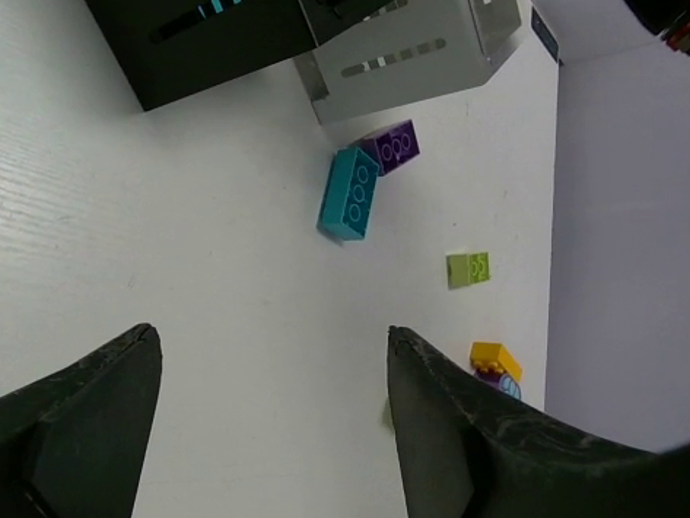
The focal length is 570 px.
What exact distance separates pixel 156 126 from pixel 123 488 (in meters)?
0.253

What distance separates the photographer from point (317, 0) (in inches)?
9.34

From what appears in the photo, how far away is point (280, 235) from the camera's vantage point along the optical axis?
402 millimetres

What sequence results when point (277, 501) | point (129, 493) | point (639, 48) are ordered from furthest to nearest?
1. point (639, 48)
2. point (277, 501)
3. point (129, 493)

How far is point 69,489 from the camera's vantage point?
0.085 m

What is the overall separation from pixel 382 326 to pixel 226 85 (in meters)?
0.240

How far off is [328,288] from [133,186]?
7.08 inches

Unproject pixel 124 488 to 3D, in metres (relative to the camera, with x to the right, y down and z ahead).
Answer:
(-0.046, 0.048, 0.114)

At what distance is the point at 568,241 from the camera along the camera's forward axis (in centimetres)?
87.8

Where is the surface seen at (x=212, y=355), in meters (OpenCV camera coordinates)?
(-0.082, 0.060, 0.349)

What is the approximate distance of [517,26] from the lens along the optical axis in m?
0.415

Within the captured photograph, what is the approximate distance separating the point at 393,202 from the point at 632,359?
1.555 ft

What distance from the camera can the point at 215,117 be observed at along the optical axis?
1.177 ft

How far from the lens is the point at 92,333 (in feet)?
0.940

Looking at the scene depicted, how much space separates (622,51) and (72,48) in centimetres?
85.9

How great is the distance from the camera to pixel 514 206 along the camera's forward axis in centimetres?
73.2

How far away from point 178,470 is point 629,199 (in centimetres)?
74.7

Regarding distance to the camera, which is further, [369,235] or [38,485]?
[369,235]

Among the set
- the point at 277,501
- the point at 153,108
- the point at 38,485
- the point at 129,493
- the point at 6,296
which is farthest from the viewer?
the point at 277,501

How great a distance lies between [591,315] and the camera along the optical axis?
83.4 cm

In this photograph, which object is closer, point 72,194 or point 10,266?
point 10,266

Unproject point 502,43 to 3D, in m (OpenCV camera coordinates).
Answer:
(0.103, -0.142, 0.389)
